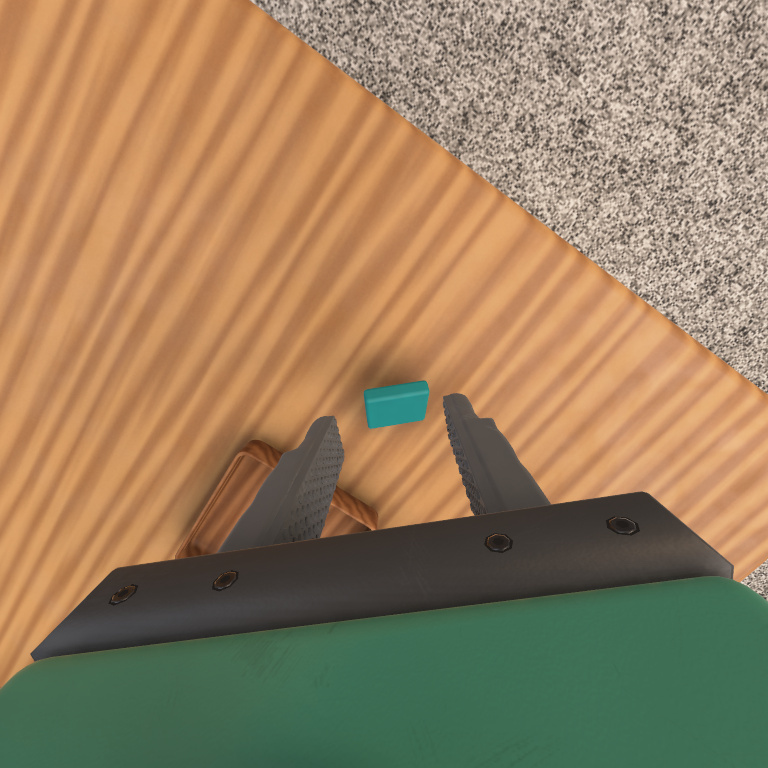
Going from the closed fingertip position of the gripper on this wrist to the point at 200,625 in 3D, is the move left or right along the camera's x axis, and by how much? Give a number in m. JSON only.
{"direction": "left", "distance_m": 0.034}

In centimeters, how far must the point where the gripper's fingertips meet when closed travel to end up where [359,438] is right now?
14.6

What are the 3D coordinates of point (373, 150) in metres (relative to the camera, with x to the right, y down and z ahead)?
(-0.008, -0.170, 0.265)

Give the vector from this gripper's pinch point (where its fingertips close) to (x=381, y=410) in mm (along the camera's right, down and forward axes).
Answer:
(-6, -2, 88)

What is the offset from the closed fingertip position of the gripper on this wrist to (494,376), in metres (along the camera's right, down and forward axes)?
(0.089, -0.028, 0.121)

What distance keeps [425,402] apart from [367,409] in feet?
0.145

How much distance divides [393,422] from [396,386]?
42mm

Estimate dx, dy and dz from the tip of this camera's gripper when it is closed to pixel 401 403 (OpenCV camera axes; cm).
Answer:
(0.9, -0.7, 8.4)

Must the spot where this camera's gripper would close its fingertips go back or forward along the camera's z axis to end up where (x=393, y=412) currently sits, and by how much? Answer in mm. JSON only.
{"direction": "forward", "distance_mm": 95}

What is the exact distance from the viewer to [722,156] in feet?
2.856

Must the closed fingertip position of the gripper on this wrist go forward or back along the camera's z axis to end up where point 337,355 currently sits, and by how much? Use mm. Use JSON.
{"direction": "forward", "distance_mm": 122}

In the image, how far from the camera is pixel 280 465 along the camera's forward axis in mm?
137

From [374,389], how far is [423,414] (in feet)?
0.170

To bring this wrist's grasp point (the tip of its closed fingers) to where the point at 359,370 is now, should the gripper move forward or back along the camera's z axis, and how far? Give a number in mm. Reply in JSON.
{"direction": "forward", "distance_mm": 125}

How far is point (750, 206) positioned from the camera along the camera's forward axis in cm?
89.6

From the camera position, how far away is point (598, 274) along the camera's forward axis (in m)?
0.281

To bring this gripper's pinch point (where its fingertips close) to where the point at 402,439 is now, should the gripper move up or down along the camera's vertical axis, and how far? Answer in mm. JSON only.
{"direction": "down", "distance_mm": 28}

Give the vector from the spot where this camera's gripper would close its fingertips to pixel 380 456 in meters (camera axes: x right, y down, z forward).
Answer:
(-0.007, 0.044, 0.145)

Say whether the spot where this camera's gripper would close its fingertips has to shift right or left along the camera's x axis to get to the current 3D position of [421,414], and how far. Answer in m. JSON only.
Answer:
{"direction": "right", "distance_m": 0.026}

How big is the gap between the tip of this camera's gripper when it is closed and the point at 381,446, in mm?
147
